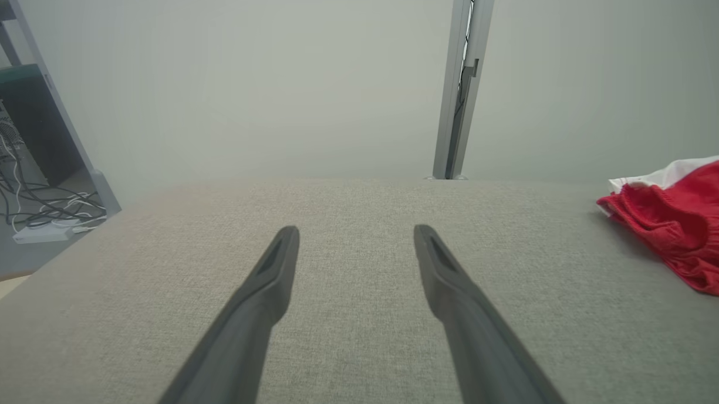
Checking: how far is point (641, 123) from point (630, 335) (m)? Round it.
I get 0.64 m.
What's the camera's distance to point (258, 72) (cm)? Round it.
I'd say 62 cm.
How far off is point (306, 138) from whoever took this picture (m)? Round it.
The camera is 0.68 m from point (306, 138).
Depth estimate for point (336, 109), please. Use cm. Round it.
Estimated at 64 cm.
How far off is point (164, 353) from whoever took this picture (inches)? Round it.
The camera is 7 in from point (164, 353).
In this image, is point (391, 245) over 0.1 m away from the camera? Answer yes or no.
yes
